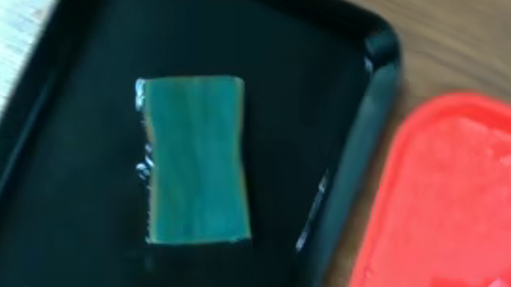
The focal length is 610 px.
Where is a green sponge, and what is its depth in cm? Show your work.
Position in the image: (189, 104)
Endpoints: (191, 78), (199, 243)
Apparent span = √((199 - 191)² + (243 - 78)²) = 165 px
True span ≈ 9.0 cm
Distance from the camera = focal length × true span / apparent span = 610 × 9.0 / 165 = 33.3 cm
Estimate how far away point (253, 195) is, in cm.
36.3
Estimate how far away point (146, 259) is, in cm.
35.2
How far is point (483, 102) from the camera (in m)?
0.373
